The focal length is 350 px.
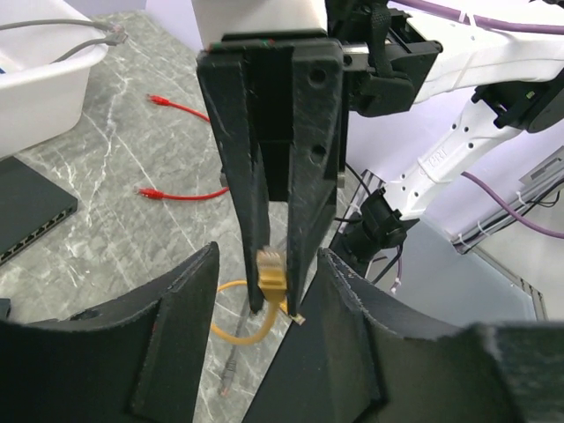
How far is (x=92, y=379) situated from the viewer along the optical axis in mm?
56

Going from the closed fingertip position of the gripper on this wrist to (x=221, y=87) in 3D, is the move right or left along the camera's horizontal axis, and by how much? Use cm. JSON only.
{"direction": "left", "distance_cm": 2.0}

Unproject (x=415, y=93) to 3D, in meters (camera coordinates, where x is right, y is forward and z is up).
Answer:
(0.108, 0.276, 0.096)

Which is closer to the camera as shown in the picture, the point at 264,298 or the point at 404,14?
the point at 264,298

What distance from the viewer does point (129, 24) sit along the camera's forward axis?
2.606ft

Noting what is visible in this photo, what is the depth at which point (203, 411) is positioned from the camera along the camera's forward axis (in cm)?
38.3

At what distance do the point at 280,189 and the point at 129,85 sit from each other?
589mm

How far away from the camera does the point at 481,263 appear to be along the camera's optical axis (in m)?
0.873

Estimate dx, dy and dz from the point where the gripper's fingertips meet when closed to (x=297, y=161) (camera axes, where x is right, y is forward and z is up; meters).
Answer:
(0.014, 0.010, 0.042)

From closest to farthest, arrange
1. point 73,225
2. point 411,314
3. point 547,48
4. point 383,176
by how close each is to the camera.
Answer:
1. point 411,314
2. point 547,48
3. point 73,225
4. point 383,176

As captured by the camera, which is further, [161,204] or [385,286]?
[385,286]

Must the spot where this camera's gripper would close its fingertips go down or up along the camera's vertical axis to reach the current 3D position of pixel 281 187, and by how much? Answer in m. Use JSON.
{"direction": "up", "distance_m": 0.034}

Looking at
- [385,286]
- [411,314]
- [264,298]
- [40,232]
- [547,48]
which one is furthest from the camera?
[385,286]

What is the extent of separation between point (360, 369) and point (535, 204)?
2.685 ft

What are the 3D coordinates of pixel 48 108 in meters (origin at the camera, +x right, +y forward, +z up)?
(-0.304, 0.445, 0.137)

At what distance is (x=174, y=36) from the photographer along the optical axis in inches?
33.55

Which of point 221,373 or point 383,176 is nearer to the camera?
point 221,373

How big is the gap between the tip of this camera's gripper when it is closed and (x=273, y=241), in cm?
43.9

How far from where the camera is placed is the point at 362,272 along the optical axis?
24.80 inches

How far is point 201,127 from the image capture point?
0.685 meters

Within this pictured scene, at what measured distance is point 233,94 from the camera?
0.152m

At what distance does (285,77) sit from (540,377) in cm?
15.1

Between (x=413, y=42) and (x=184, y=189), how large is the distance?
1.348 ft

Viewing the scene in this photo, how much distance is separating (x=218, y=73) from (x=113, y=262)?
368mm

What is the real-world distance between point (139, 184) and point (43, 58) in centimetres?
24.7

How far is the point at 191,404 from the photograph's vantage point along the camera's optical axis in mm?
108

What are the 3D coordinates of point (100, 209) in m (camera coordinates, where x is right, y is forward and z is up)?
(-0.250, 0.476, 0.006)
